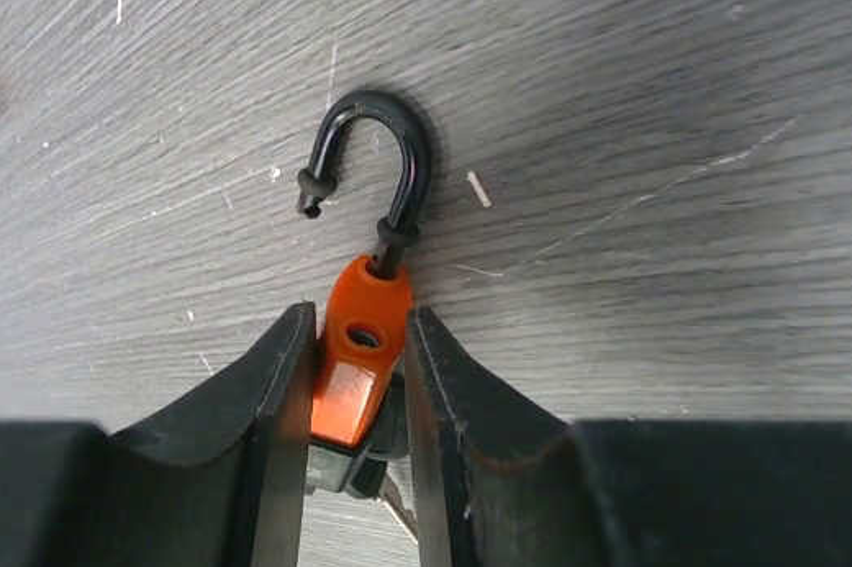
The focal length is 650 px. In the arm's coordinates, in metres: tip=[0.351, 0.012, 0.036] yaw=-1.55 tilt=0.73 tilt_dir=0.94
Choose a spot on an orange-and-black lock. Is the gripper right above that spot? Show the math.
Orange-and-black lock: pixel (369, 303)
Where the gripper would land: (360, 318)
Gap right in the image ≈ 0.001 m
Gap up in the image ≈ 0.003 m
Image right, in the arm's axes = (cos(yaw), sin(yaw)) = (cos(-1.55), sin(-1.55)) = (0.021, -1.000)
Image up, in the arm's axes = (-sin(yaw), cos(yaw)) = (1.000, 0.021)
Move = gap right * image right + gap up * image up = 0.001 * (0.021, -1.000) + 0.003 * (1.000, 0.021) = (0.003, -0.001) m
New position = tip + move = (0.351, 0.012) + (0.003, -0.001) = (0.354, 0.011) m
Distance to move = sqrt(0.003^2 + (-0.001)^2) = 0.003 m
Lined up (within 0.02 m)? 0.003 < 0.02, so yes
